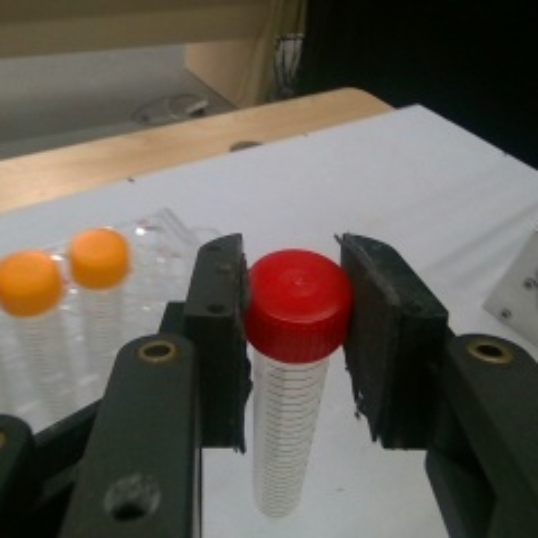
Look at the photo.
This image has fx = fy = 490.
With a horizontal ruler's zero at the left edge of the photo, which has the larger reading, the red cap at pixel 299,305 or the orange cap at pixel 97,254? The red cap.
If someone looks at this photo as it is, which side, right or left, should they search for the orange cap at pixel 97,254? Left.
